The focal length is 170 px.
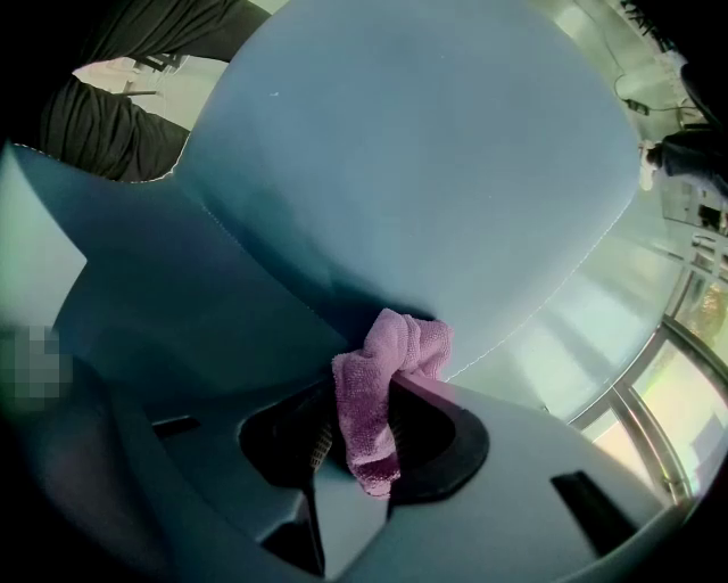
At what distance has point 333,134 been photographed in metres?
0.09

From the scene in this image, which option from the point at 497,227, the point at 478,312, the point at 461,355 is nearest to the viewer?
the point at 497,227

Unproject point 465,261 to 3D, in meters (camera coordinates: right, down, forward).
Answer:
(0.068, -0.019, 0.107)

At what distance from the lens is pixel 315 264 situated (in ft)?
0.37

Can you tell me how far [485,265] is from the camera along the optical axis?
107 millimetres

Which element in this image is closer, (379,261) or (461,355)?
(379,261)

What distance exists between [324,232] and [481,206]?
105 millimetres

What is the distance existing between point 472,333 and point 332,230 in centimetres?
13.3

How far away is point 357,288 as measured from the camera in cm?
11.7

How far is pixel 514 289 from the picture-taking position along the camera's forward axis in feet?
0.36

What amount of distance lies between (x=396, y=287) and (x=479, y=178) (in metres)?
0.09

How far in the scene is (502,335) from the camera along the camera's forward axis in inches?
4.94

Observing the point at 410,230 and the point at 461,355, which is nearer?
the point at 410,230

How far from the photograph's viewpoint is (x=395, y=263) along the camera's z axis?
111 mm

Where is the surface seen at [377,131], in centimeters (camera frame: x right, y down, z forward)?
(0.7, -9.3, 8.0)

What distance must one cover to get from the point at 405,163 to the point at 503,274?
10.5cm

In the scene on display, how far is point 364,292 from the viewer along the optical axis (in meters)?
0.12

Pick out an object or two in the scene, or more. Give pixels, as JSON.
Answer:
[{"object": "chair panel", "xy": [432, 147]}, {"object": "cloth", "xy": [380, 376]}]
